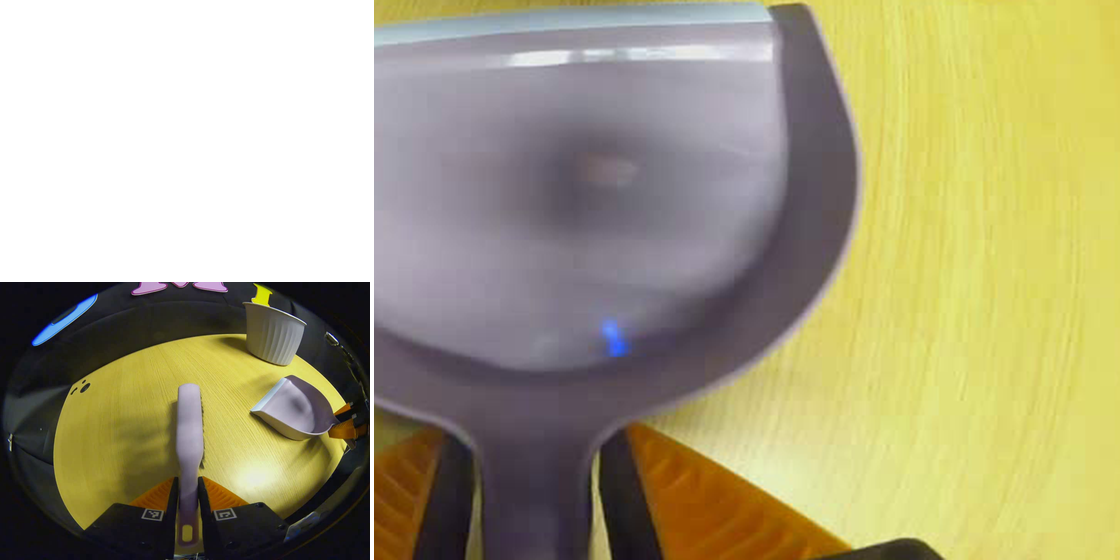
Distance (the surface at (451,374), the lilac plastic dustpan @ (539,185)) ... 0.07 m
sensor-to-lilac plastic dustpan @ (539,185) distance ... 0.16 m
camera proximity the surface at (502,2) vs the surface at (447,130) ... the surface at (447,130)
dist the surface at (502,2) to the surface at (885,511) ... 0.30 m
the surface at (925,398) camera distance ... 0.24 m
